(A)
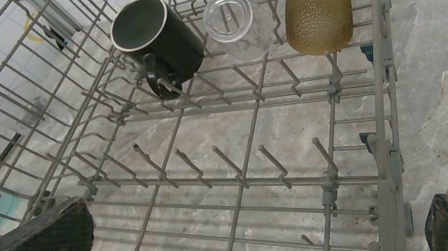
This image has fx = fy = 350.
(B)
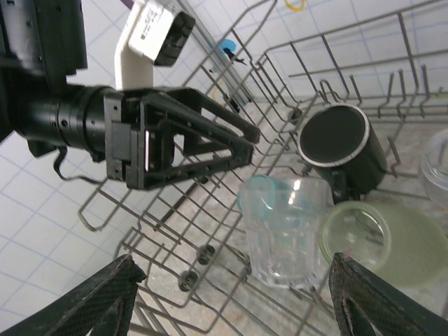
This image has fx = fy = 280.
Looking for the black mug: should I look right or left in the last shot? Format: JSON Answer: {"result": "right"}
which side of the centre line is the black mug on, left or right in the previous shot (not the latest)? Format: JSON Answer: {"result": "left"}
